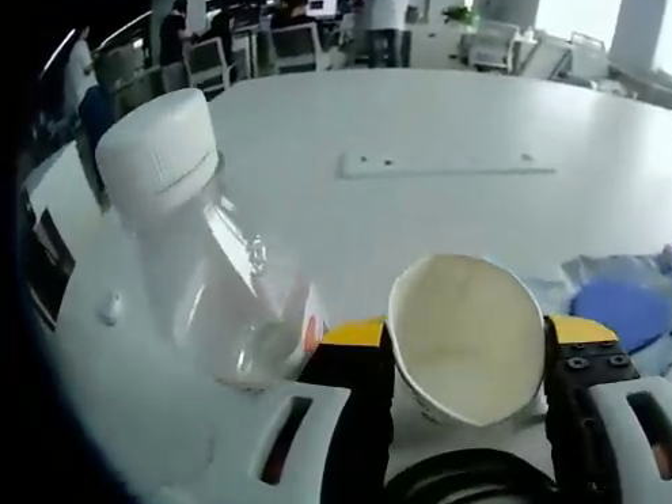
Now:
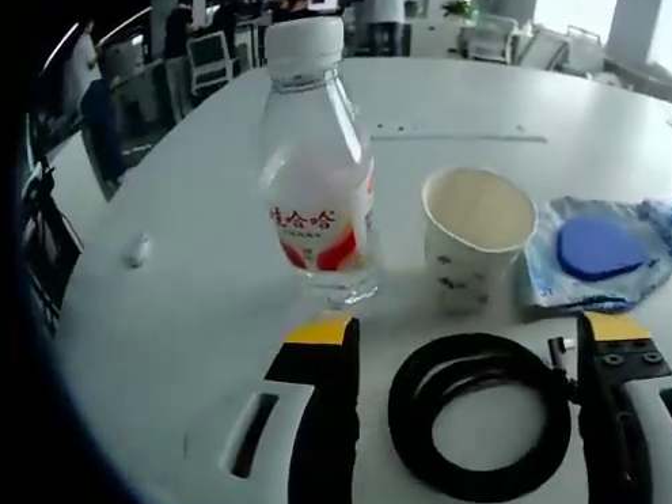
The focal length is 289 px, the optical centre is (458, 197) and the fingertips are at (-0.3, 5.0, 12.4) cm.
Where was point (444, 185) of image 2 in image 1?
[419, 281]
